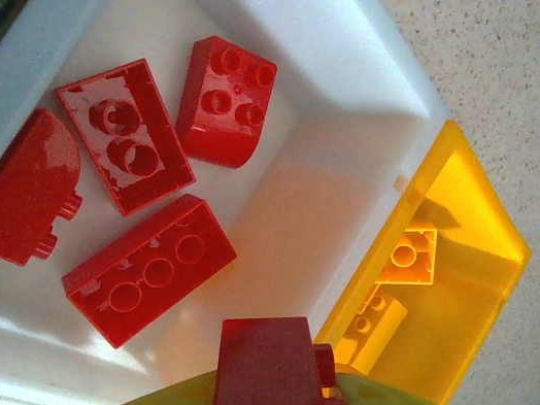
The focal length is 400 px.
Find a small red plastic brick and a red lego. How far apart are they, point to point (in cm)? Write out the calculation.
Small red plastic brick: at (27, 191), depth ~ 12.5 cm
Red lego: at (116, 110), depth ~ 14.6 cm
Offset across the image ~ 3.8 cm
Depth offset = 14.6 - 12.5 = 2.1 cm
Straight-line distance = sqrt(offset across the image**2 + depth offset**2) = sqrt(3.8**2 + 2.1**2) = 4.3 cm
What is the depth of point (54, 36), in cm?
8.1
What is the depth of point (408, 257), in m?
0.216
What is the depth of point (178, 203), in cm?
17.0
